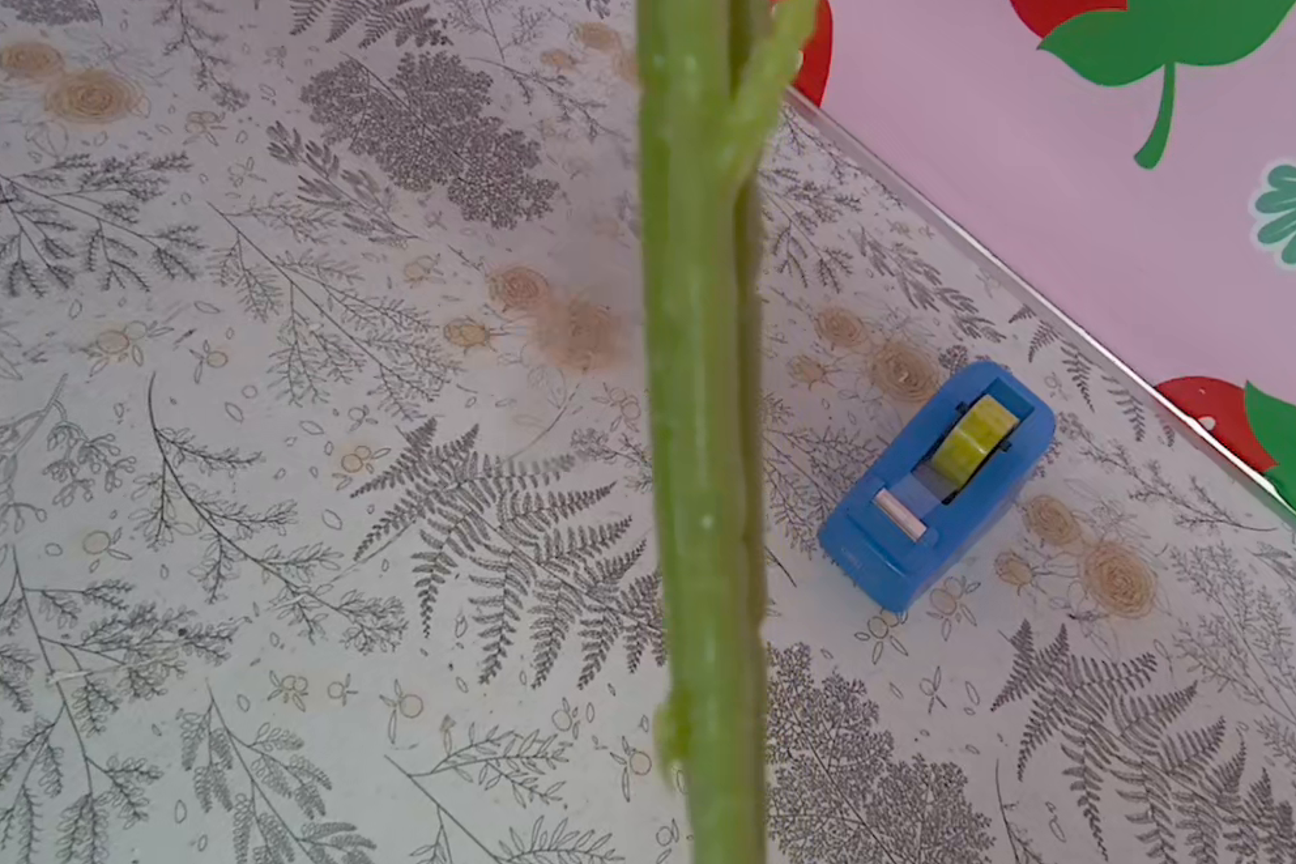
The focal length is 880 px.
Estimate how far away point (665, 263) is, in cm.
6.0
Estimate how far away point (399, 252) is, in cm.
44.6
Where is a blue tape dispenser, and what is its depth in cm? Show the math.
Position in the image: (926, 501)
Endpoints: (852, 578), (1027, 389)
Span in pixels = √((1027 - 852)² + (578 - 389)²) = 258 px
Real span ≈ 12.1 cm
Distance from the camera = focal length · real span / span in pixels = 880 · 12.1 / 258 = 41.3 cm
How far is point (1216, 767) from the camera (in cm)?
39.7
